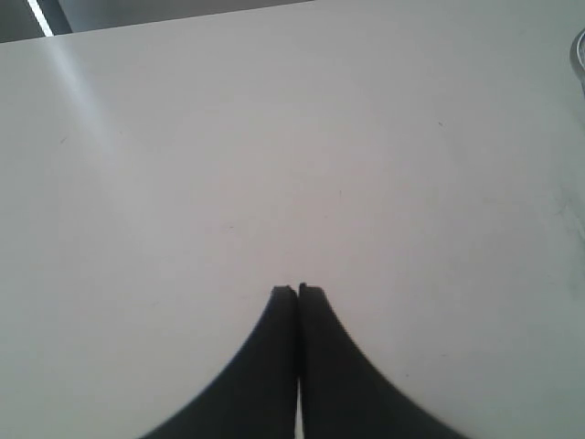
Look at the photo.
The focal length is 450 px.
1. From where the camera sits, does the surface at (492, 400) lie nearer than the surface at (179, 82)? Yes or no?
Yes
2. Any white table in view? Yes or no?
Yes
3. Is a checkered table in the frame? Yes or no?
No
